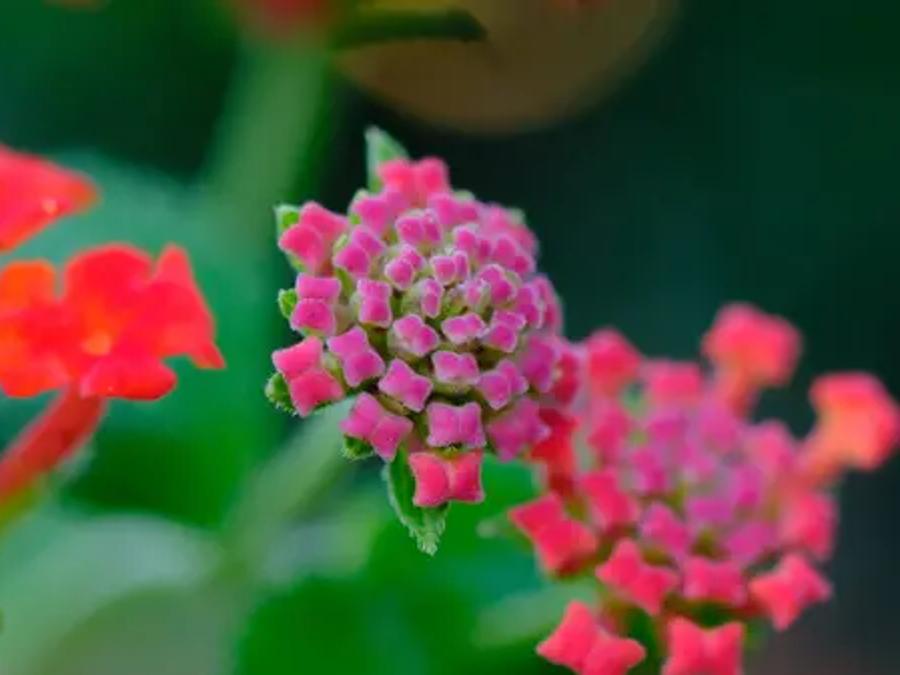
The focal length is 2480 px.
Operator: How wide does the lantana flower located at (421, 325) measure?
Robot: 1.6 cm
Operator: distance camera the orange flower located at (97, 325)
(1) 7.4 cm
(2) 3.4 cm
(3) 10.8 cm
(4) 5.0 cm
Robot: (3) 10.8 cm
